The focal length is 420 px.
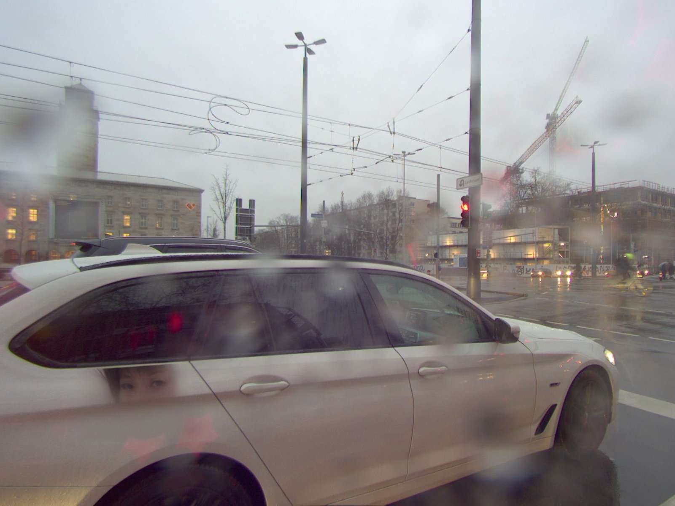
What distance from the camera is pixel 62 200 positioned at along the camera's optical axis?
46.8 metres

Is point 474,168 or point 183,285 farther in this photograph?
point 474,168

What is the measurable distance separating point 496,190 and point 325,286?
13401 mm

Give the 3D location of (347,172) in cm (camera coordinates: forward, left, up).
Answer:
(2326, -59, 431)

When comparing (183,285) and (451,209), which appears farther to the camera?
(451,209)

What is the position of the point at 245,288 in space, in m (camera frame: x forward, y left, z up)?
(2.12, 0.47, -0.17)

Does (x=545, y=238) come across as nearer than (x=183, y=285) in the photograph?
No

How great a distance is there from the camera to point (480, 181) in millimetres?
14219

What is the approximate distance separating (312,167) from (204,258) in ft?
71.2

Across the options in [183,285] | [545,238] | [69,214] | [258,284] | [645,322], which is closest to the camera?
[183,285]

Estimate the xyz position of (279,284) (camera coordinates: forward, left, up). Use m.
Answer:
(2.22, 0.31, -0.16)

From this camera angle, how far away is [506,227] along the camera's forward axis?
79251mm

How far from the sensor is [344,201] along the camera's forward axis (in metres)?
23.5

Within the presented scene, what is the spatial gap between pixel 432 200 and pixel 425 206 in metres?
0.96

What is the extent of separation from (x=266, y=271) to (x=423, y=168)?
13.5m

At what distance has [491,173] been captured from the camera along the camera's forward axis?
46.3 feet

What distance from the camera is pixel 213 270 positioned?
2016mm

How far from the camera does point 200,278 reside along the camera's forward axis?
6.74ft

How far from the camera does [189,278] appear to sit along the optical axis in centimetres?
201

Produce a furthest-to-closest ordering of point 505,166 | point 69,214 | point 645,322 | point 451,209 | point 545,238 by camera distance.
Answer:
point 545,238 → point 69,214 → point 451,209 → point 505,166 → point 645,322

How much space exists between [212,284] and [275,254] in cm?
37

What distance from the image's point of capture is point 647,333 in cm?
798

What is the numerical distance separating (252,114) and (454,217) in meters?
13.9
